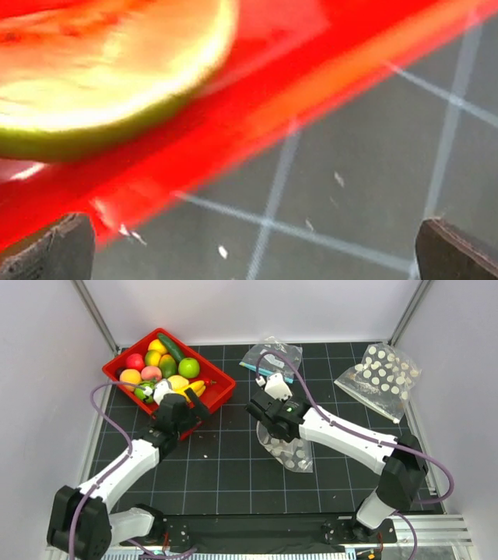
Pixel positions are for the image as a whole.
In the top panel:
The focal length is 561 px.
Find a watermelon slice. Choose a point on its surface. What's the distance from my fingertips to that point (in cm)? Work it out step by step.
Where the fingertips would meet: pixel (254, 233), depth ≈ 14.9 cm
Watermelon slice: pixel (46, 62), depth ≈ 20.9 cm
Forward = object depth - fingertip depth = 20.9 - 14.9 = 6.0 cm
Right of the fingertips ≈ -8.0 cm
Down from the fingertips ≈ -5.6 cm
Straight-line distance = √(forward² + right² + down²) = √(6.0² + (-8.0)² + (-5.6)²) = 11.5 cm
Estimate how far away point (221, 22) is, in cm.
23.8
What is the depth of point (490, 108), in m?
0.364
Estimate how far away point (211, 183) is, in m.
0.275
